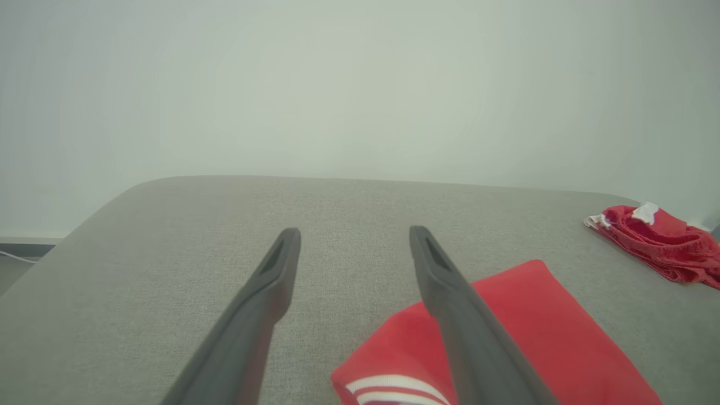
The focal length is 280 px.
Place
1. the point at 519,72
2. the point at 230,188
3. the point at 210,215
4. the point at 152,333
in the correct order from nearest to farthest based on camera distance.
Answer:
the point at 152,333, the point at 210,215, the point at 230,188, the point at 519,72

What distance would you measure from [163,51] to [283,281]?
68.2cm

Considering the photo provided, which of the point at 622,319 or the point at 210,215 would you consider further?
the point at 210,215

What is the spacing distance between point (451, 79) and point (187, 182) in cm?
56.9

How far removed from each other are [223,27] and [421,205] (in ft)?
1.685

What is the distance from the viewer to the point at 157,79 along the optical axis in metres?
0.554

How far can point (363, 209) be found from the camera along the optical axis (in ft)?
1.321

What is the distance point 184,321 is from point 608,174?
1026 mm

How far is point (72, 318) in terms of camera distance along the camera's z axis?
221 millimetres

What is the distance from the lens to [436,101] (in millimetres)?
627

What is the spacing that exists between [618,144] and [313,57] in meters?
0.816

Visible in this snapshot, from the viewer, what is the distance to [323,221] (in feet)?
1.205

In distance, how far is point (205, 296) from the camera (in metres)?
0.250

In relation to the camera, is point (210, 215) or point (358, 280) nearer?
point (358, 280)

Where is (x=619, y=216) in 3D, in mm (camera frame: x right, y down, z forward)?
(375, 0, 385)

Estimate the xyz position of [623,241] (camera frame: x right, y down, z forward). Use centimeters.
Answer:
(37.6, 3.6, 38.0)

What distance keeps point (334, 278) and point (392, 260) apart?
72 mm

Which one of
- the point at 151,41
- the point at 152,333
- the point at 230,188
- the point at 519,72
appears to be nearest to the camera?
the point at 152,333

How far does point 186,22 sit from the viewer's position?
50.8 centimetres

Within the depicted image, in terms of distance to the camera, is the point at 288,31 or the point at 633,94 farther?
the point at 633,94

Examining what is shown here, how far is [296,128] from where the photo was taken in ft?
2.071

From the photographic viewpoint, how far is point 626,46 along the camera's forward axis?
0.593 meters

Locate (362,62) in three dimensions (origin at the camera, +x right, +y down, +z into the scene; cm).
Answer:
(0.3, -32.5, 57.3)
